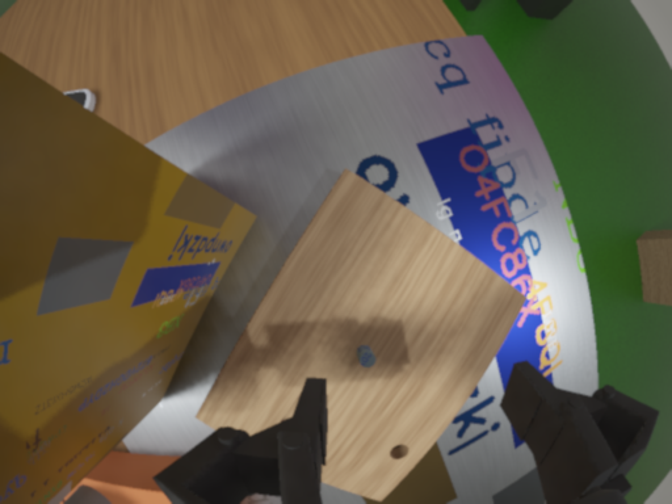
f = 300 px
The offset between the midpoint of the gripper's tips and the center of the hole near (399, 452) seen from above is 0.052 m.
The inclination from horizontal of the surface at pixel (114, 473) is 90°.
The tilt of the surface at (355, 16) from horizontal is 0°.
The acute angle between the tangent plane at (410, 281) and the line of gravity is 90°.
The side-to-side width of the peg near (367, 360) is 0.006 m.
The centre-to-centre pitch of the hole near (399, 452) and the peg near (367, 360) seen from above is 0.059 m.
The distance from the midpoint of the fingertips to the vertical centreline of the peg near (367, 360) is 0.014 m.
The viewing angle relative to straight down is 4°.
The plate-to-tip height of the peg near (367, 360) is 0.010 m.
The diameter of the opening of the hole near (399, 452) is 0.010 m.
